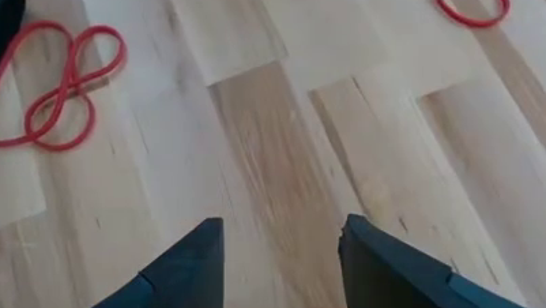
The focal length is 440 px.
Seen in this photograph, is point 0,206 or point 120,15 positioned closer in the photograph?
point 0,206

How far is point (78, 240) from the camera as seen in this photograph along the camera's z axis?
189 millimetres

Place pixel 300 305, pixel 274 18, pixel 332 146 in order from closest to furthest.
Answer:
pixel 300 305, pixel 332 146, pixel 274 18

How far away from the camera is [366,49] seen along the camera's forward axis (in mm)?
223

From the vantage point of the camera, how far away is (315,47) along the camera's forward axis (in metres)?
0.223

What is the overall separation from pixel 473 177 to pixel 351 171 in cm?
5.5

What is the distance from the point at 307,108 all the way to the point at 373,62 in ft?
0.137

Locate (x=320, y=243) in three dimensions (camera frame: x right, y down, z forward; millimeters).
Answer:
(20, 39, 193)

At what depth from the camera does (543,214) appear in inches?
7.87

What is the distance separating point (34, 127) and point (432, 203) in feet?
0.618

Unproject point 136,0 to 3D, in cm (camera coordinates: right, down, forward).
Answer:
(-7.2, -8.1, 22.9)

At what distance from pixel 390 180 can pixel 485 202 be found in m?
0.043

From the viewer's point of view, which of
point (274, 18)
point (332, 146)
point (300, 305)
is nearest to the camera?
point (300, 305)

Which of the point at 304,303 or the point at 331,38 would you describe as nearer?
the point at 304,303

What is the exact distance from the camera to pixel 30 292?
182mm

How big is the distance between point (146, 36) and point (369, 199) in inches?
5.36

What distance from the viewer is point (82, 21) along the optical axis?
0.735ft

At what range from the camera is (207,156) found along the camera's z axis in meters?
0.203

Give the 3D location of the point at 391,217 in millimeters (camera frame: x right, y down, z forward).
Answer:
(52, 28, 197)

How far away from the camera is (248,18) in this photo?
22.7 cm

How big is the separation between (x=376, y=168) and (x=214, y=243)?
0.132 meters

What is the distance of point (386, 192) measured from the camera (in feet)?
0.659
